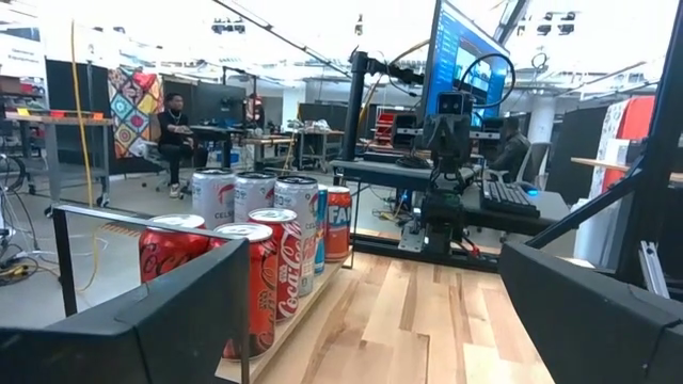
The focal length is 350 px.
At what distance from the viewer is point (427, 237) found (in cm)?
75.6

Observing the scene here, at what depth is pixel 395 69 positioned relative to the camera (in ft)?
4.08

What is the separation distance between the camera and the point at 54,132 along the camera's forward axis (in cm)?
339.7

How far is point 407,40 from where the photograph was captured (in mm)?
4840

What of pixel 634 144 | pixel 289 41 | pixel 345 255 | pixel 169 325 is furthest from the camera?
pixel 289 41

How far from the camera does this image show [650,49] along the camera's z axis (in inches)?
166.12

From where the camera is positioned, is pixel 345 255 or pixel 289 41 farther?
pixel 289 41

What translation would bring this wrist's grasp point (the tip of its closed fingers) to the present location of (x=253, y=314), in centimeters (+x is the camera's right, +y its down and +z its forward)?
(-9.3, 8.9, 20.4)

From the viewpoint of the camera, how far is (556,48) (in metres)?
4.60

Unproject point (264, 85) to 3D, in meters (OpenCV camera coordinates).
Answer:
(-1.281, -1.742, 5.490)

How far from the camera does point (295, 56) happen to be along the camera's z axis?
5428mm

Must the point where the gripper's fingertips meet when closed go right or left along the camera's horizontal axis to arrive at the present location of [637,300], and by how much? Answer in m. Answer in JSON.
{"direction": "right", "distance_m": 0.047}

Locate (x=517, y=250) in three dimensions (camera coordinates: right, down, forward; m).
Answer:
(0.050, 0.016, 0.099)

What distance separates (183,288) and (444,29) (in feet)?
3.64

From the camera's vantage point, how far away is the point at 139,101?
5.13 meters

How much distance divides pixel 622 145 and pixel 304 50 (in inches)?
168.31

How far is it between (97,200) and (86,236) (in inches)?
45.99

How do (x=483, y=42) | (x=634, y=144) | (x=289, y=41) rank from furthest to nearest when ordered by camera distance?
(x=289, y=41)
(x=634, y=144)
(x=483, y=42)

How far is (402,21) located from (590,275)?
534.5 cm

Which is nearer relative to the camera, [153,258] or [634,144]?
[153,258]

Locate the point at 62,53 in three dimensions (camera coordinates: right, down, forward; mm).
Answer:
(-3633, -1821, 4398)

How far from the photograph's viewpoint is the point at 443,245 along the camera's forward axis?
74.0 centimetres

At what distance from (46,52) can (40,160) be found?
1.68 metres

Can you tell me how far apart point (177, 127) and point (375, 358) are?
4353 mm

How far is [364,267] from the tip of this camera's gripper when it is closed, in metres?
0.60

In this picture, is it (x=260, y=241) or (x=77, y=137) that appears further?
(x=77, y=137)

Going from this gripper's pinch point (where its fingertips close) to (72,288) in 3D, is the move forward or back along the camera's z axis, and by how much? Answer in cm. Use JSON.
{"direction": "forward", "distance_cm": 23.3}
